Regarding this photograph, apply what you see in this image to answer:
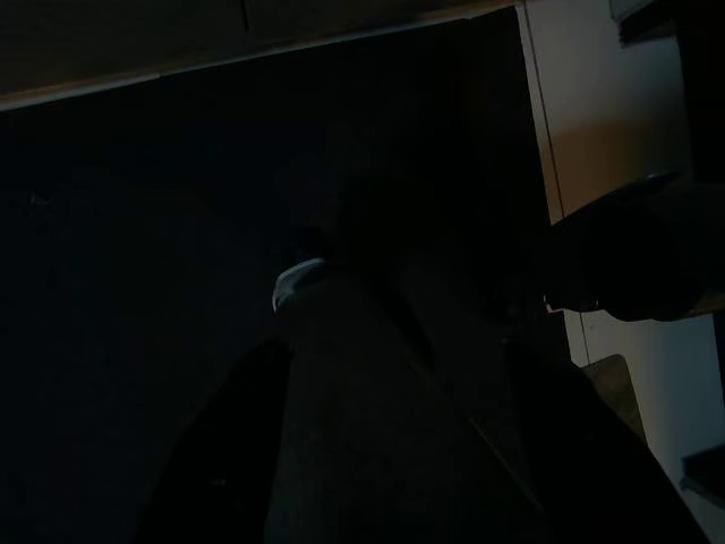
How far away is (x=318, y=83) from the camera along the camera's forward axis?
595mm

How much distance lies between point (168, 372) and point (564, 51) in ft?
2.348

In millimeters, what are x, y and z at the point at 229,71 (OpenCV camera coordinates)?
(-172, -255, 584)

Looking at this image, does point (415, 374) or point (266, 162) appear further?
point (266, 162)

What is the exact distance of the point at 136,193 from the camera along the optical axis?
0.589 m

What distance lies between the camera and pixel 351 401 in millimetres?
127

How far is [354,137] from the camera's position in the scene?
2.022 feet

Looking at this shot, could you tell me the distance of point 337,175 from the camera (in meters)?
0.618

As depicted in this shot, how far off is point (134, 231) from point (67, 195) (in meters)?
0.091

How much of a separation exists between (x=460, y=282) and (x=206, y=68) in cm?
43.9

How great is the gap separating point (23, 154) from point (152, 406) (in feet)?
1.168

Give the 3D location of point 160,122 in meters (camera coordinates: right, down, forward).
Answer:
(-0.258, -0.188, 0.580)

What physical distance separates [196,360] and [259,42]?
1.374 feet

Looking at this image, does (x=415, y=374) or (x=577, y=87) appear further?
(x=577, y=87)

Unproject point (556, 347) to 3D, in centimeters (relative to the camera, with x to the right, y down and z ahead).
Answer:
(28.6, 11.2, 68.4)

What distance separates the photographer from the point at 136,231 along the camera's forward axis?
591 mm

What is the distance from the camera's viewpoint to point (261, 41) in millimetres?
568

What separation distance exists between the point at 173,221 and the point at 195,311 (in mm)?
120

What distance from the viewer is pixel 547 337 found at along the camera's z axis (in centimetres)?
67.9

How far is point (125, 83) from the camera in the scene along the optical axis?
569mm

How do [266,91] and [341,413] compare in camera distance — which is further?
[266,91]
